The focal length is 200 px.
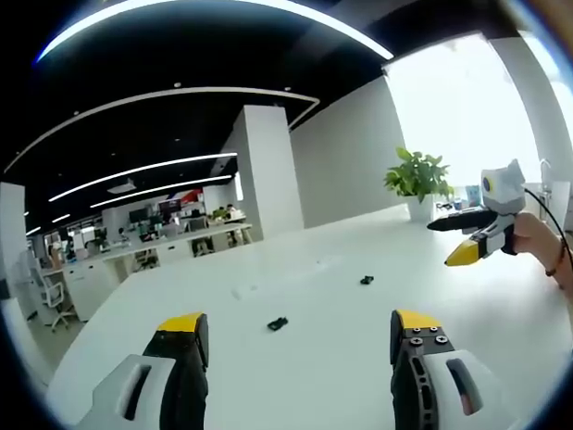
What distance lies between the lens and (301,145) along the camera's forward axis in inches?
140.10

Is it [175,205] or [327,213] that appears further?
[175,205]

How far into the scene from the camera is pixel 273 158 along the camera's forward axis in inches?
99.80

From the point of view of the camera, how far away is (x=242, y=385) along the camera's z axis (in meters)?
0.140

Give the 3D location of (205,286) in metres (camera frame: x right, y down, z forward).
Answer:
(-0.206, 0.177, 0.437)

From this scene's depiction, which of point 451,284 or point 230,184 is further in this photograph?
point 230,184

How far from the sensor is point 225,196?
15.995ft

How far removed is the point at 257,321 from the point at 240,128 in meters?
2.836

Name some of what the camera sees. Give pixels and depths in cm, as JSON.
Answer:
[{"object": "white table", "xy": [342, 379], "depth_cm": 13.5}, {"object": "white pillar", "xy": [266, 166], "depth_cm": 247.5}, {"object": "potted plant", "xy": [417, 177], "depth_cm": 70.4}]

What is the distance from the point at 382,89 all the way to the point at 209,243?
377.7 cm

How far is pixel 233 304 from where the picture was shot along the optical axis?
0.337 metres

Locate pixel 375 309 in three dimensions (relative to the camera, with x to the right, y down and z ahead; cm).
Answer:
(13.1, 13.9, 24.3)

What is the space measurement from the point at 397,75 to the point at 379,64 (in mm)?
285

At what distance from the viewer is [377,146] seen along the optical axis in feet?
7.364

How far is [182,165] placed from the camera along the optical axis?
422.4cm

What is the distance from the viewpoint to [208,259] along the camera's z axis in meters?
0.715

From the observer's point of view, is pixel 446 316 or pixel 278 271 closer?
pixel 446 316

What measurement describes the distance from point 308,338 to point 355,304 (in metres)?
0.101
